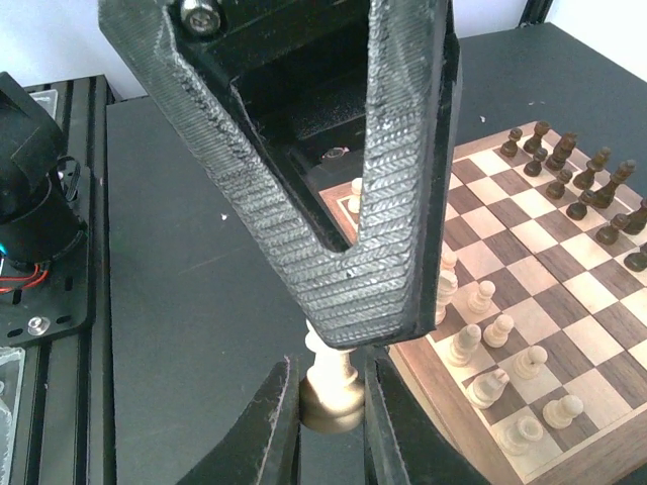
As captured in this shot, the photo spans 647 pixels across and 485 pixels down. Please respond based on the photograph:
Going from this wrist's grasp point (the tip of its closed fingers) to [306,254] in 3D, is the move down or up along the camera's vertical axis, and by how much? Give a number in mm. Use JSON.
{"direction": "up", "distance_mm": 31}

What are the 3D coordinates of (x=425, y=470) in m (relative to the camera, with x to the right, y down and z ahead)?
(0.014, 0.030, 0.051)

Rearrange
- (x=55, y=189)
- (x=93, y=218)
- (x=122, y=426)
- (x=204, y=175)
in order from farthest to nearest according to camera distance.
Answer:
(x=204, y=175), (x=93, y=218), (x=55, y=189), (x=122, y=426)

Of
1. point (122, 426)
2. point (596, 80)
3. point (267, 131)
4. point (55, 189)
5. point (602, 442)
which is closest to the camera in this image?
point (267, 131)

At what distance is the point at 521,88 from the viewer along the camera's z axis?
20.79 inches

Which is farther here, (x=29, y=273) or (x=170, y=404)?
(x=29, y=273)

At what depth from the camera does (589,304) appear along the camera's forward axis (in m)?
0.295

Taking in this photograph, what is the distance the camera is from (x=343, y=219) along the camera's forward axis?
35.3cm

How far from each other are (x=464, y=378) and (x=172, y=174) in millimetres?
347

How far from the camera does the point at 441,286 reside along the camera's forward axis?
254 mm

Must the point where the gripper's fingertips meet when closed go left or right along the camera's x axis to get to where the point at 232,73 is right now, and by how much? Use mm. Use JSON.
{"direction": "left", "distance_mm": 21}

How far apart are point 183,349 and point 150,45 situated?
0.270 metres

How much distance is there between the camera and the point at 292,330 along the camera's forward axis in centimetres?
31.3

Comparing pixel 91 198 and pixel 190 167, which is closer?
pixel 91 198

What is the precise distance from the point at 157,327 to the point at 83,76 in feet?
1.426

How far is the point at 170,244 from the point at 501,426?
30.4cm

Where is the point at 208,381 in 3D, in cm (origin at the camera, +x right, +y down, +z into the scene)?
(-8.1, 10.1, 28.9)

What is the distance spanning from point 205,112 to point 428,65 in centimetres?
3.9

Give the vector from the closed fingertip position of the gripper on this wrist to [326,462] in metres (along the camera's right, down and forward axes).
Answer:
(0.002, 0.109, 0.160)

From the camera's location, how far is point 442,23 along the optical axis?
62 mm

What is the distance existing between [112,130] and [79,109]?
0.071m

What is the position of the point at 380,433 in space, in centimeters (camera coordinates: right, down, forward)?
(1.0, 3.1, 6.5)

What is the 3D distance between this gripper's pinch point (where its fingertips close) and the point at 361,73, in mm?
80

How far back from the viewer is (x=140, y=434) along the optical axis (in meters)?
0.266

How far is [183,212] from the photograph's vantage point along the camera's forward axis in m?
0.393

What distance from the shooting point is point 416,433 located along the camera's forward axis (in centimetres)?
5.9
